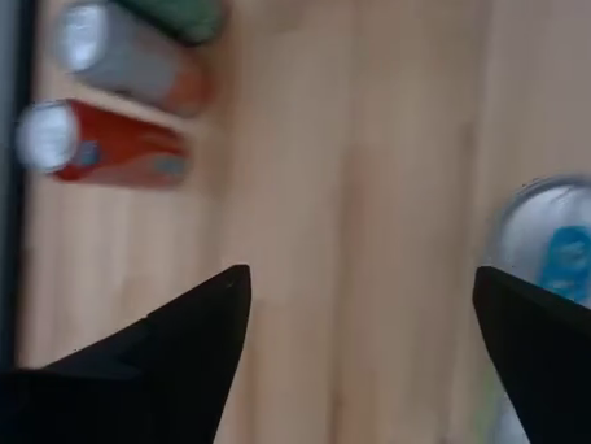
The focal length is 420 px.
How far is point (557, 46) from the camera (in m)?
0.258
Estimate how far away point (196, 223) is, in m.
0.402
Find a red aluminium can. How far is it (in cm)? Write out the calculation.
Position in the image: (84, 144)
Endpoints: (92, 182), (113, 114)
Size in pixels = √((113 − 92)² + (182 − 114)²) = 71 px
True size ≈ 5.5 cm
Depth = focal length × true size / size in pixels = 420 × 5.5 / 71 = 32.5 cm
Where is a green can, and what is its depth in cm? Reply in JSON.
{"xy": [176, 1], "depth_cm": 34.0}
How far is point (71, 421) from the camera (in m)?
0.043
